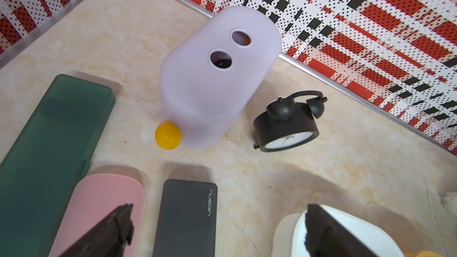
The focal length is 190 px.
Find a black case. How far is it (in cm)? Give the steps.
Pixel: (187, 232)
Edges: (156, 228), (215, 230)
Size in pixels = sqrt((215 - 156)^2 + (230 - 228)^2) = 59 px
Physical size: about 6.7 cm
Distance = focal length * physical size / size in pixels = 190 * 6.7 / 59 = 21.6 cm
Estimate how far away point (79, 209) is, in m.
0.207
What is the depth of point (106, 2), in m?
0.335
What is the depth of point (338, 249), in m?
0.070
